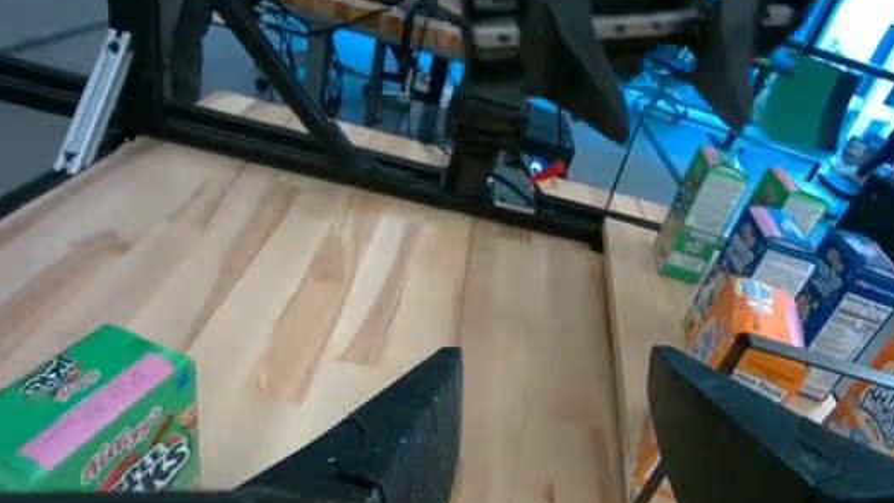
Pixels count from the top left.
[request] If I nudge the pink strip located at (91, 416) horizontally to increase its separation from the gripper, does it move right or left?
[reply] Left.
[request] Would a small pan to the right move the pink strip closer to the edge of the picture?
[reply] Yes.
